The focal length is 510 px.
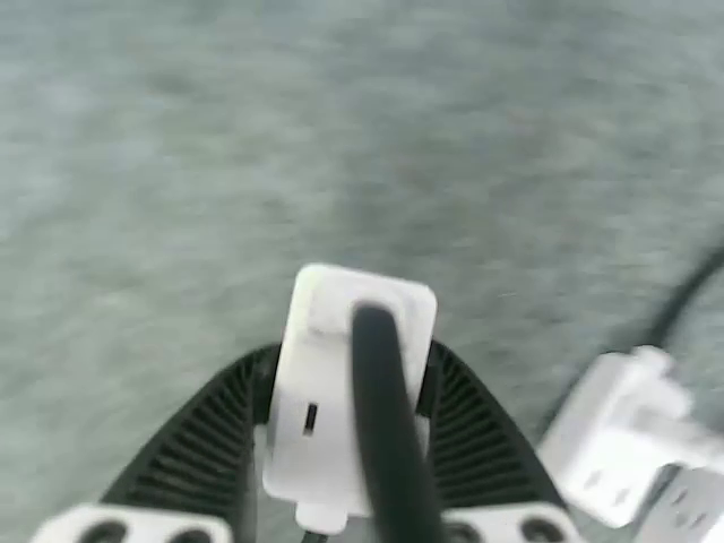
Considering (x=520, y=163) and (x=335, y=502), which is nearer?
(x=335, y=502)

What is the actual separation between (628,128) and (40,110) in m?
0.186

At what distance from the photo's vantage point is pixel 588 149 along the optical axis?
16.8 cm

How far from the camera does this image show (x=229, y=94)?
0.159 metres

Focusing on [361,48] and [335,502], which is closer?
[335,502]

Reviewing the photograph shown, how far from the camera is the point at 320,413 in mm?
116

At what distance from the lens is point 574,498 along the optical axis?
6.51 inches

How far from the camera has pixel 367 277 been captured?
4.64 inches

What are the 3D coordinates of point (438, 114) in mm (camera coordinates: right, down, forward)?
(21, -50, 163)

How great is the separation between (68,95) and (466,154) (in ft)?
0.410

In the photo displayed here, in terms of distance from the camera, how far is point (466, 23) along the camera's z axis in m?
0.159

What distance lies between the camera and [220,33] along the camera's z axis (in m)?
0.156

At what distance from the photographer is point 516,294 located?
0.176 m

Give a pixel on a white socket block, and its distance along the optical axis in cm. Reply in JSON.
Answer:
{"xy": [341, 375], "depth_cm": 11.6}

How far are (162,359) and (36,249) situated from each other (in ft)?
0.172

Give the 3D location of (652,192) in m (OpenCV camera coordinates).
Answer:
(0.094, -0.027, 0.172)

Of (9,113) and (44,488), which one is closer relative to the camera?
(9,113)

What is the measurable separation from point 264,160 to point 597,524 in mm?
181
